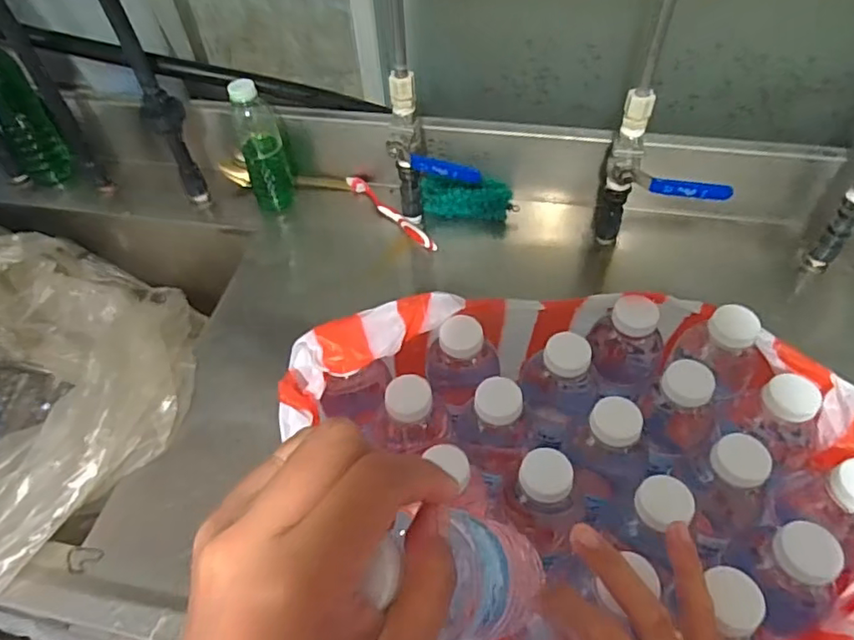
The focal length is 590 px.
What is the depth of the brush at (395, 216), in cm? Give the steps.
Edges: (347, 177), (437, 249)
True span across the view: about 15.4 cm
Span in the image = sqrt((437 - 347)^2 + (249 - 177)^2) = 115 px
Distance = focal length * true span / span in the image = 590 * 15.4 / 115 = 79.0 cm
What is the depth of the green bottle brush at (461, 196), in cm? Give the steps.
Edges: (421, 196), (513, 199)
True span across the view: about 12.1 cm
Span in the image = sqrt((513 - 421)^2 + (199 - 196)^2) = 92 px
Distance = focal length * true span / span in the image = 590 * 12.1 / 92 = 77.6 cm
